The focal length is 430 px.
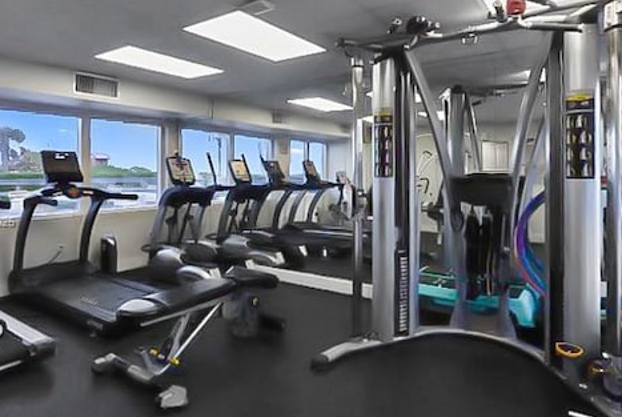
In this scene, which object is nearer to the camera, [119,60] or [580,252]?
[580,252]

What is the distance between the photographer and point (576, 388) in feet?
8.03

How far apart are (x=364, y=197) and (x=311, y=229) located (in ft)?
12.3

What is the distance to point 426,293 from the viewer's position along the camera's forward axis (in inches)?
153

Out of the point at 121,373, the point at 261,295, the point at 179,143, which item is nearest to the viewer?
the point at 121,373

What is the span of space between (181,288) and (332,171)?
6.43 meters

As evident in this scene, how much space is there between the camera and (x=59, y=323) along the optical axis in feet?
11.3

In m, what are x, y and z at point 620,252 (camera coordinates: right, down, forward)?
(1.54, 0.22, 2.34)

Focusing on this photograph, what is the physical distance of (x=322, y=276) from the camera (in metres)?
4.85

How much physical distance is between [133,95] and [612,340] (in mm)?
5046

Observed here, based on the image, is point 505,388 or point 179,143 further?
point 179,143

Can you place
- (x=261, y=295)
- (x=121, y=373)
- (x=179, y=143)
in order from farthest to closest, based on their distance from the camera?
(x=179, y=143), (x=261, y=295), (x=121, y=373)

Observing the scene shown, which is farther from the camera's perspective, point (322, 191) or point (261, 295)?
point (322, 191)

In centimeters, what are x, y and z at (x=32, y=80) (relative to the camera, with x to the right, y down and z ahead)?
(-279, -128, 415)

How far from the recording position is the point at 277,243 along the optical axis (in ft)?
18.2

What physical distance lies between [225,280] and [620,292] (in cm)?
216

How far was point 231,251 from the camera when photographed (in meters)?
5.20

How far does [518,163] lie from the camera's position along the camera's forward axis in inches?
122

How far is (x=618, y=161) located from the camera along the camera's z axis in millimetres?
2344

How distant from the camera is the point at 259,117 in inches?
276

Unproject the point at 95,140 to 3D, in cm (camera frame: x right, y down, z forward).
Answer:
(-287, -90, 556)

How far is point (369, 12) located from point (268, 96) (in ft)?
10.1

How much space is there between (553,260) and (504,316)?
76cm
